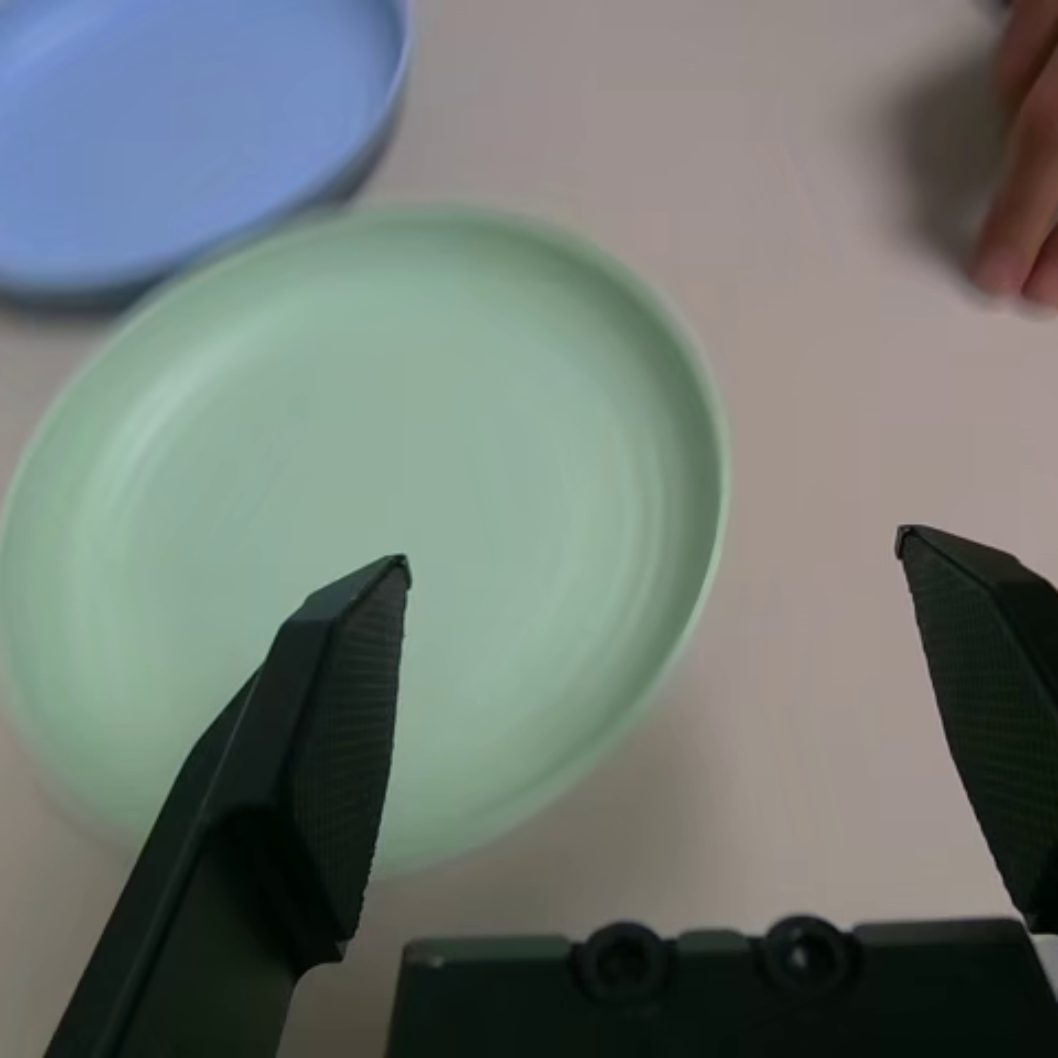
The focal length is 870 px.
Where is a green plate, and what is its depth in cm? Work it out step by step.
Pixel: (448, 386)
Opposite edges: (14, 487), (711, 577)
Apparent size = √((711 − 14)² + (577 − 487)²) = 703 px
Physical size ≈ 19.6 cm
Depth = focal length × physical size ÷ apparent size = 870 × 19.6 ÷ 703 = 24.3 cm
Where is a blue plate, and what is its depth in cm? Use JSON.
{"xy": [84, 144], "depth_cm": 31.8}
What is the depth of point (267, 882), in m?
0.083
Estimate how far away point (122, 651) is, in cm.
23.3
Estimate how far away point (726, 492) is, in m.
0.228
